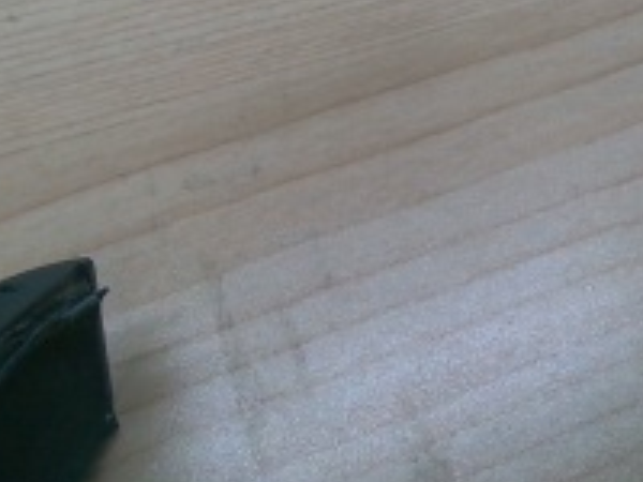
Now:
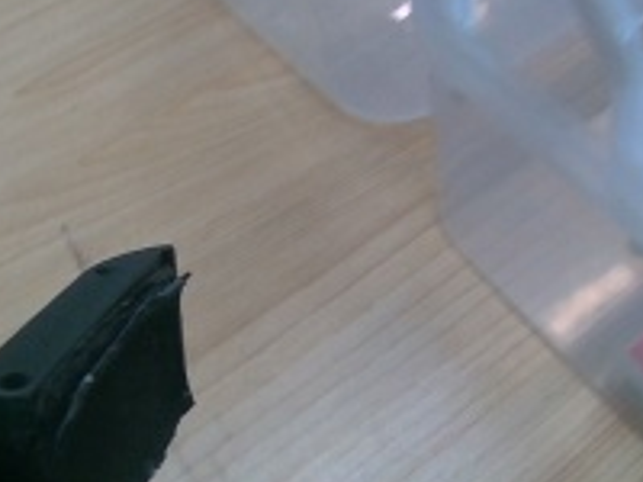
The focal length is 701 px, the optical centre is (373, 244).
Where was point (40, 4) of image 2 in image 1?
out of view
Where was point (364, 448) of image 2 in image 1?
[613, 383]
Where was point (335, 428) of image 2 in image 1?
[556, 327]
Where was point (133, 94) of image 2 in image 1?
out of view
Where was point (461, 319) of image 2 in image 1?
out of view
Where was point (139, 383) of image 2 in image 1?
on the gripper
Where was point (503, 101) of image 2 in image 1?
out of view
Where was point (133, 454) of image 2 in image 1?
on the gripper
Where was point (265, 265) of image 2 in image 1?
out of view
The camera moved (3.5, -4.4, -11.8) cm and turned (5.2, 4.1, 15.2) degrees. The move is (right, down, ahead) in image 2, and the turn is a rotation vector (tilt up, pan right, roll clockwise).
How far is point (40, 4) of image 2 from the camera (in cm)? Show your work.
In image 1: out of view, so can't triangulate
Depth: about 33.6 cm
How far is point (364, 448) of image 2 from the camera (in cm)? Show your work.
In image 1: (613, 383)
Lens distortion: small
Without the rotation = (613, 383) rotated by (-5.2, -4.1, -15.2) degrees = (598, 384)
Shift in x = 598 - 364 = 234 px
Pixels from centre = 598 - 373 = 225 px
Depth = (focal length * move right - pixels from centre * move ahead) / shift = (701 * 3.5 - 225 * (-11.8)) / 234 = (2453.5 - (-2655)) / 234 = 5108.5 / 234 = 21.8 cm
